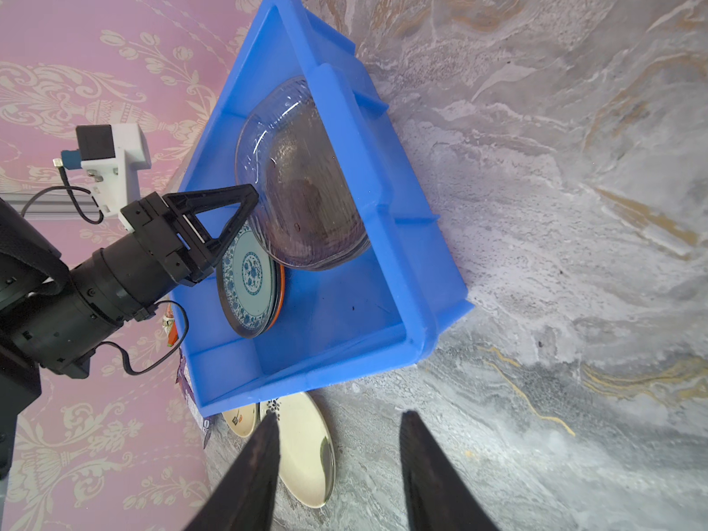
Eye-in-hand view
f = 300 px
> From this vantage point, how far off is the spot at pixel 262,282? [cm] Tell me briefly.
37.7cm from the camera.
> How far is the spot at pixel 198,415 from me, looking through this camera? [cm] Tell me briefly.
Depth: 58.8cm.
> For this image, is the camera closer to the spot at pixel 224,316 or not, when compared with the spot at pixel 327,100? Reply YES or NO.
NO
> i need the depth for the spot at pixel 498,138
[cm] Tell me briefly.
Maybe 20.6cm.
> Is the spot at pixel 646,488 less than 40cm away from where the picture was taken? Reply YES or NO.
YES
